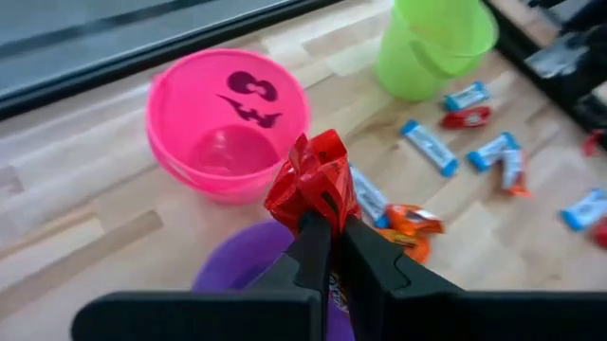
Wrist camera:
(1) Is the camera more than 1200 mm away from the surface at (488, 123)? Answer in JSON.
Solution: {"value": false}
(2) Of the two, the surface at (380, 94) and the surface at (428, 223), which is closest to the camera? Answer in JSON.
Solution: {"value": "surface at (428, 223)"}
(3) Where along the depth axis is the surface at (485, 132), counting from the camera, in millimetres? Answer in JSON.
Solution: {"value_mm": 486}
(4) Which has the larger distance to the camera, the surface at (134, 119) or the surface at (152, 28)? Answer in JSON.
Solution: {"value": "surface at (152, 28)"}
(5) Work out how far the surface at (132, 134) is from the camera's viewpoint. Give it in millimetres. Answer in JSON.
Solution: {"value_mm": 376}
(6) how far the surface at (428, 223) from the surface at (134, 119)
Give it in millimetres. Answer in JSON.
Solution: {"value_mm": 385}
